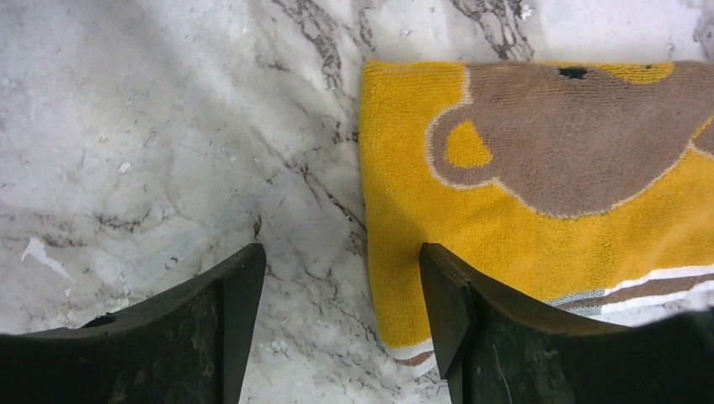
Advance the TCP 73 millimetres along its approach direction: would it remain short of the towel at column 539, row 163? No
Tell me whether the towel is left or right of the end effector. Reply in plain English. Compared with the jaws, the towel is off to the right.
